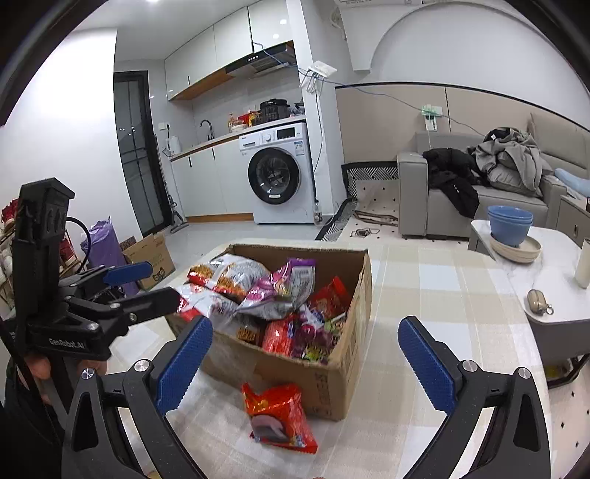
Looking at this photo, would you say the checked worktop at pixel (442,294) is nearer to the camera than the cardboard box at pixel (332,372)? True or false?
False.
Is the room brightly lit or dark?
Brightly lit
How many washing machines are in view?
One
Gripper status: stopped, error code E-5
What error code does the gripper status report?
E-5
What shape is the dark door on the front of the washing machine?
Round
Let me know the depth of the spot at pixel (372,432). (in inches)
6.4
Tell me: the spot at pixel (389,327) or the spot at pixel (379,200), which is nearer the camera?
spot at pixel (389,327)
